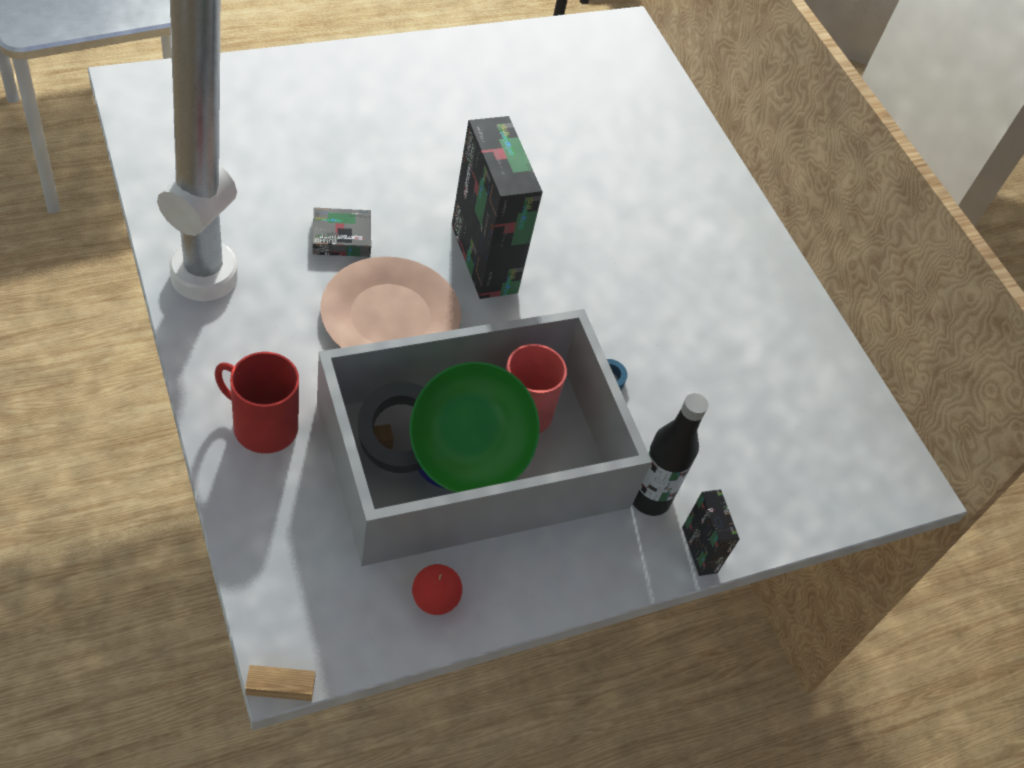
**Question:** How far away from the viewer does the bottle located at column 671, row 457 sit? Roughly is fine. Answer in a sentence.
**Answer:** Its depth is about 151 cm.

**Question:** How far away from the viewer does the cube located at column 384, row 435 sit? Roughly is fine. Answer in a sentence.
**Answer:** Its depth is about 160 cm.

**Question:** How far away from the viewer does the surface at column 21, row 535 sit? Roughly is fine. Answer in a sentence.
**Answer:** Its depth is about 220 cm.

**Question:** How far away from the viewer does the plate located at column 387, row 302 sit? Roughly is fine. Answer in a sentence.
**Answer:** Its depth is about 177 cm.

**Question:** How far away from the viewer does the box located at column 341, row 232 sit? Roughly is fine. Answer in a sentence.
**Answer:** Its depth is about 181 cm.

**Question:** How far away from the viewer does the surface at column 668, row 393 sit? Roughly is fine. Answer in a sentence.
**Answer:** Its depth is about 176 cm.

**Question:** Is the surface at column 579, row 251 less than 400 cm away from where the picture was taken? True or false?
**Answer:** True.

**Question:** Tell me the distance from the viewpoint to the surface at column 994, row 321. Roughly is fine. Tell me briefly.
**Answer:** Roughly 158 cm from the viewpoint.

